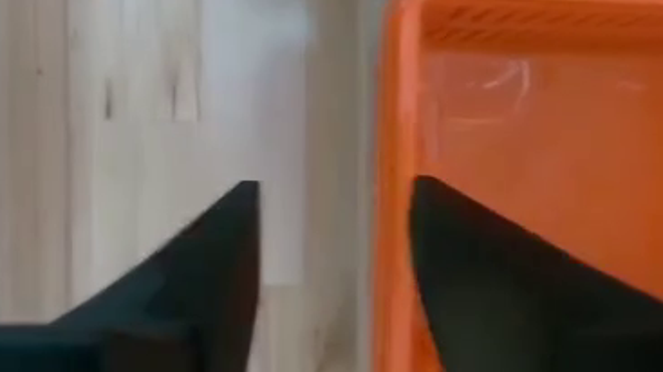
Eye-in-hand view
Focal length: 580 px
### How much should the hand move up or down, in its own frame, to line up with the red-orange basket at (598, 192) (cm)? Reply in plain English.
The up/down offset of the red-orange basket at (598, 192) from the tool axis, in the gripper's frame, is 4.9 cm down.

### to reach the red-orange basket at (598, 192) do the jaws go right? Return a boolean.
true

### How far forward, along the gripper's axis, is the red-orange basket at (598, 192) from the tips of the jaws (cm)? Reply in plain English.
In the gripper's forward direction, the gap from the tips to the red-orange basket at (598, 192) measures 9.2 cm.

